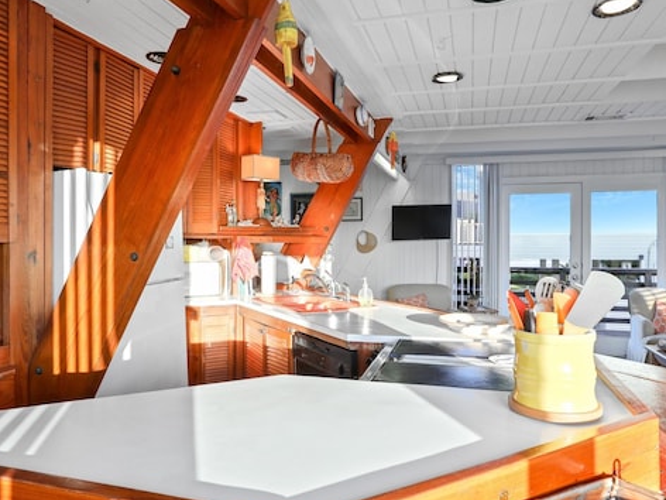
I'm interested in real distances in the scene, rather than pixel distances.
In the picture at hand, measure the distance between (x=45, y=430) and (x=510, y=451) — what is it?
32.9 inches

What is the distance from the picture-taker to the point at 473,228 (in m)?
6.78

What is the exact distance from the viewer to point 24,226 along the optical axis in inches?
85.5

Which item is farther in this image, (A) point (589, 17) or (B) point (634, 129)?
(B) point (634, 129)

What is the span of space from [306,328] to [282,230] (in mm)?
1367

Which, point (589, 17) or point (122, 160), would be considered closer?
point (122, 160)

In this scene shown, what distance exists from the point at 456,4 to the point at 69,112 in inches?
72.9

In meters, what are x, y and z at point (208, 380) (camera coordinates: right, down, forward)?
(-0.87, 0.91, 3.70)

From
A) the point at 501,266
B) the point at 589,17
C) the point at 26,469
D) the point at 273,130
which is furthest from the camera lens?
the point at 501,266

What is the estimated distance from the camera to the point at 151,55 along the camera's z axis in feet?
9.58

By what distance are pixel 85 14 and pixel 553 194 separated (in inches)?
223

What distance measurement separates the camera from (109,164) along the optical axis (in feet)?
9.35

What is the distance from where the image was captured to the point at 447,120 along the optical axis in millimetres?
4983

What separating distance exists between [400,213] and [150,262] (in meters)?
4.91

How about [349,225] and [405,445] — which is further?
[349,225]

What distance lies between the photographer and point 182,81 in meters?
2.00

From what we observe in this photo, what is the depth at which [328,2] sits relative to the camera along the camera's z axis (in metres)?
2.27

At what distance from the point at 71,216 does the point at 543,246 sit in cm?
568

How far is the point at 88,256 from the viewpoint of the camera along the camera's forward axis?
2.18 meters

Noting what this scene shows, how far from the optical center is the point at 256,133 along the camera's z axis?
4.44m

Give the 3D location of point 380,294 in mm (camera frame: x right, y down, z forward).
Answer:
(598, 568, 6849)

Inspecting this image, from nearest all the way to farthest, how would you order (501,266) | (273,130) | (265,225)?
(265,225)
(273,130)
(501,266)

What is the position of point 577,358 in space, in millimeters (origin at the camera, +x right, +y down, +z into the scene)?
(461, 204, 1023)
